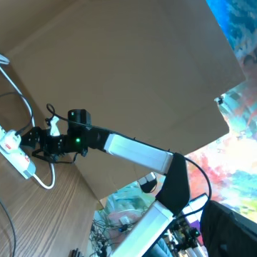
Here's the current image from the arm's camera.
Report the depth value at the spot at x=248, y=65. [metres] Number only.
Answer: 2.379
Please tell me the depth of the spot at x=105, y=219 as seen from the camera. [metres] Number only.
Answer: 2.749
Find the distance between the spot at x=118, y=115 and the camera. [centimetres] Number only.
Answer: 98.6
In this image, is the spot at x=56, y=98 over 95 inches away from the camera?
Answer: No.
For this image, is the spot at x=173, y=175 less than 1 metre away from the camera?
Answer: Yes.
